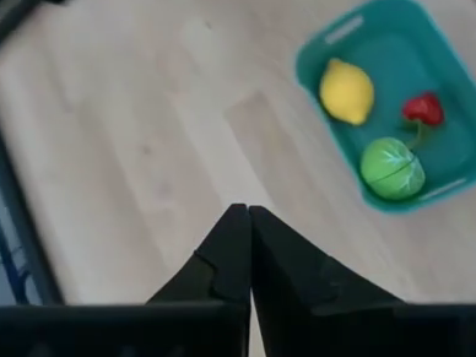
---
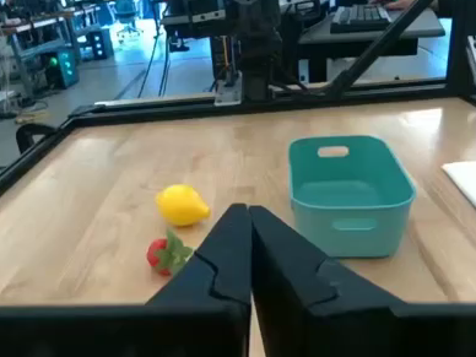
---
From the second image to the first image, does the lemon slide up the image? Yes
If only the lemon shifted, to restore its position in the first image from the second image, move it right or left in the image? Right
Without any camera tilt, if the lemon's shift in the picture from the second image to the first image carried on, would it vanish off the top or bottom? Top
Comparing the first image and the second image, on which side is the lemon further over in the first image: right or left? Right
